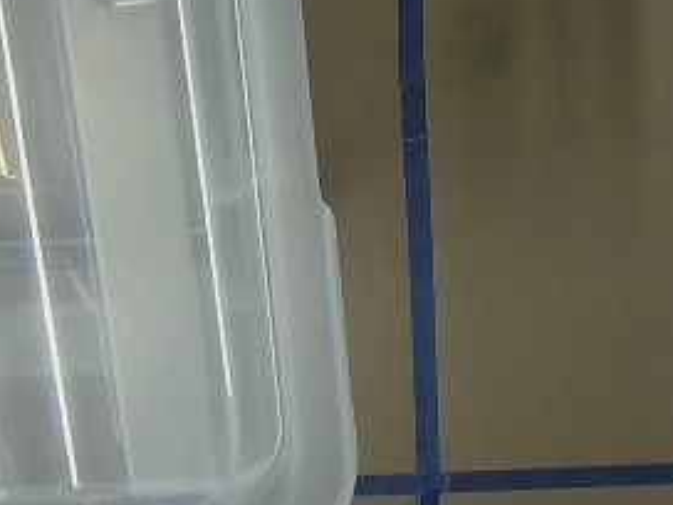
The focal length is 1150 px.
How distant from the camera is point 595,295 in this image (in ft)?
1.577

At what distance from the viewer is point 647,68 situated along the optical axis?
1.472 feet

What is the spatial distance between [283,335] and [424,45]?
0.169 metres

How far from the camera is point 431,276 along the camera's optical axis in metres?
0.482

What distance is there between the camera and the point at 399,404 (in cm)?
50.2

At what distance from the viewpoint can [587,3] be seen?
442 mm

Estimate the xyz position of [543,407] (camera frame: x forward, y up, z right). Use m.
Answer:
(0.498, -0.066, 0.088)

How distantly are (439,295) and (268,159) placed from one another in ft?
0.625

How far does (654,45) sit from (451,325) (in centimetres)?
14.3

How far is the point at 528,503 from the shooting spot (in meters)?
0.513

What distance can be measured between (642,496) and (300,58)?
0.970 feet

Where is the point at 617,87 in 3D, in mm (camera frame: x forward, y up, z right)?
(452, 65, 112)

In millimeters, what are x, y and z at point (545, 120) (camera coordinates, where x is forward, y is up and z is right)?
(458, 53, 84)

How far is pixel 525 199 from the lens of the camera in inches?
18.47

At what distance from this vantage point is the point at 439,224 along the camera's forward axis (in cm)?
47.4

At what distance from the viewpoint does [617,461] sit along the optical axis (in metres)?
0.504

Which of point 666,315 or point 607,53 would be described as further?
point 666,315

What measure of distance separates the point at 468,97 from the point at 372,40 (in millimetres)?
45
